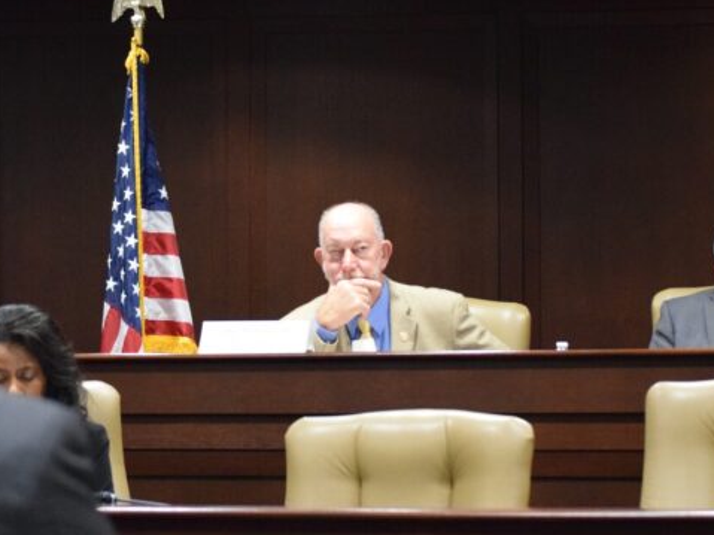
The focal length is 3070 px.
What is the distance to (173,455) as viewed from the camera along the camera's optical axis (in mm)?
8832

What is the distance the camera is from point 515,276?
12.9 meters

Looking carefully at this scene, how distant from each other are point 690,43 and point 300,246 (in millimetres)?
1882

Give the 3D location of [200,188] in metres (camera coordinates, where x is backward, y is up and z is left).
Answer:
(-13.36, 0.34, 0.68)

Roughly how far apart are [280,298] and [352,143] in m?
0.73

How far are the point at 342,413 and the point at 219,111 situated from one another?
4.92 metres

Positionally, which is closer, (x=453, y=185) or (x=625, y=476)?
(x=625, y=476)

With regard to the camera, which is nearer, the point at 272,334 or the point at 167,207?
the point at 272,334

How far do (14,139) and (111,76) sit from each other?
55 cm

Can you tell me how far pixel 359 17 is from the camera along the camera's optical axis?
520 inches

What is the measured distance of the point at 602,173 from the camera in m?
12.9

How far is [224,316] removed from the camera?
13290mm

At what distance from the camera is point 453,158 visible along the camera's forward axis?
42.7 feet

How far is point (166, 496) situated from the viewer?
28.8 ft

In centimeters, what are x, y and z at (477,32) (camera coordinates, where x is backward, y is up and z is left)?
(-1305, 100, -51)

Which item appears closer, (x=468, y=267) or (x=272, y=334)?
(x=272, y=334)

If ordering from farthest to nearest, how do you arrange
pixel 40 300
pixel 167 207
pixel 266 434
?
pixel 40 300 > pixel 167 207 > pixel 266 434

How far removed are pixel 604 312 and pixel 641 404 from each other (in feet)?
14.9

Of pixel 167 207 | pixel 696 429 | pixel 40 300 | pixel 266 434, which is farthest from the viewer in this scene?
pixel 40 300

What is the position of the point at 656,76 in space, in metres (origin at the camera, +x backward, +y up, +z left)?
(-12.85, 0.80, -1.25)

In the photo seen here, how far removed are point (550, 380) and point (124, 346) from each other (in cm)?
300

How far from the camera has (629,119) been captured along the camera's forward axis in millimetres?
12870

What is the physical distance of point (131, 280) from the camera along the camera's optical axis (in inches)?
441
